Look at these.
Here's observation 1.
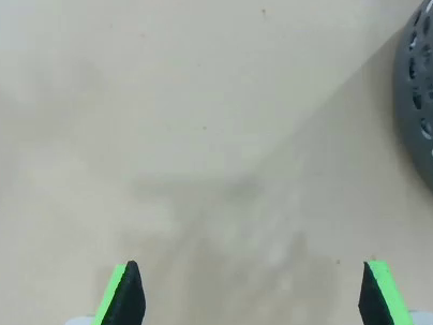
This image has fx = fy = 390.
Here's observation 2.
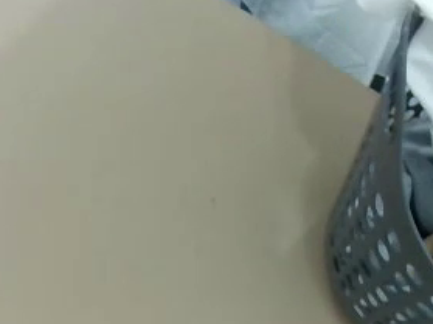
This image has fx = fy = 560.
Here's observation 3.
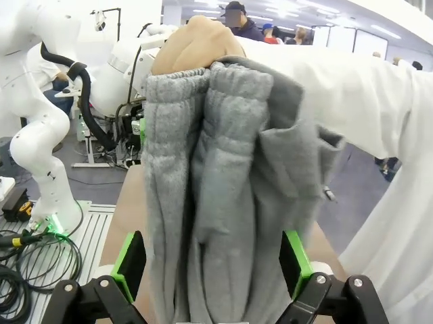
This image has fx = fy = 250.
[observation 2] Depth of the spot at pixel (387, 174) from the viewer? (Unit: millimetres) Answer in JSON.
{"value_mm": 301}
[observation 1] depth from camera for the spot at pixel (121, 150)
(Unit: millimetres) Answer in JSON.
{"value_mm": 245}
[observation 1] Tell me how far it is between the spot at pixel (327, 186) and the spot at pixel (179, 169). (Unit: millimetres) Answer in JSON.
{"value_mm": 99}
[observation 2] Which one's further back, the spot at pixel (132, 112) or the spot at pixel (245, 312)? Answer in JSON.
{"value": "spot at pixel (132, 112)"}
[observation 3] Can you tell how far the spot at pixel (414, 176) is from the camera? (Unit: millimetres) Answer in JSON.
{"value_mm": 335}
